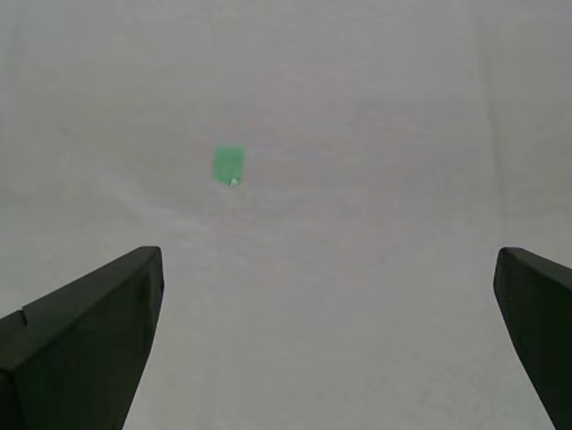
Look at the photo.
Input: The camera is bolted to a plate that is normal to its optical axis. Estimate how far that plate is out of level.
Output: around 21°
